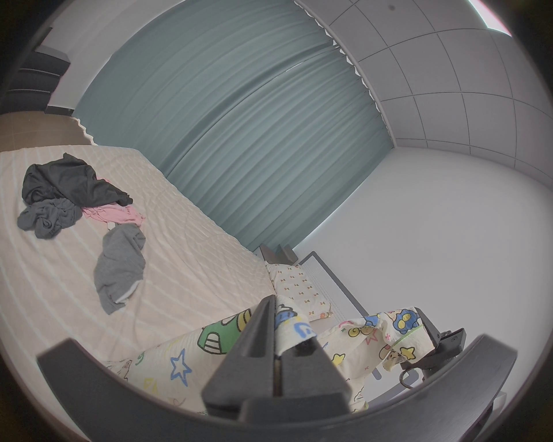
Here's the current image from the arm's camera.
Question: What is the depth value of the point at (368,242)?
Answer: Seen from the camera, the point at (368,242) lies at a depth of 4.1ft.

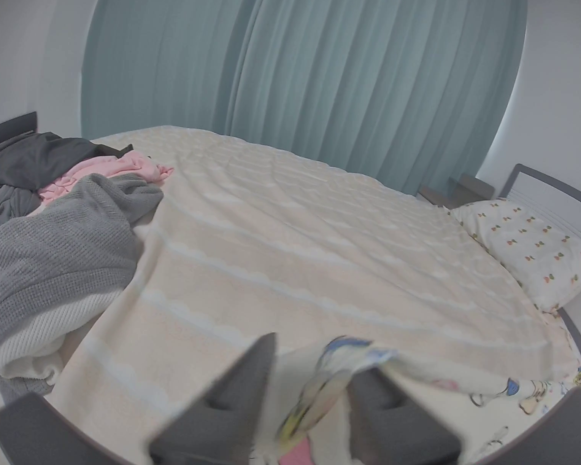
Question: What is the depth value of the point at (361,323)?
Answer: Seen from the camera, the point at (361,323) lies at a depth of 0.6ft.

